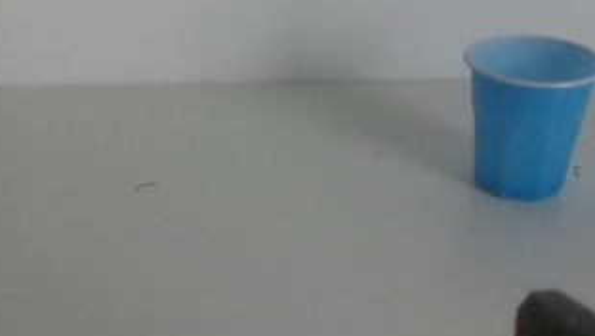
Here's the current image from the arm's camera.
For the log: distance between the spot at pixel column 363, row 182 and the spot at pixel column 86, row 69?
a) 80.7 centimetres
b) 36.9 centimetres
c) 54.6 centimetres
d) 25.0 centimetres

d

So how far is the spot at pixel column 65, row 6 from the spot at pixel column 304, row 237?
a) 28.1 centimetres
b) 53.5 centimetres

a

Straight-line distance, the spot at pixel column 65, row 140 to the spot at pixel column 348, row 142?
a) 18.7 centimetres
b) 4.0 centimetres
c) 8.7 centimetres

a

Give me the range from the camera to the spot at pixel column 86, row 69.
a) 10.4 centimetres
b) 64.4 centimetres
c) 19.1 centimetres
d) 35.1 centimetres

b

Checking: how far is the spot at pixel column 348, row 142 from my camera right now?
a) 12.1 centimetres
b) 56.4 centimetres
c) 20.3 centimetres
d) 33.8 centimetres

b

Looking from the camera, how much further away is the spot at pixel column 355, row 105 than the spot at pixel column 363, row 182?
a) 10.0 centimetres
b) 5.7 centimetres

a

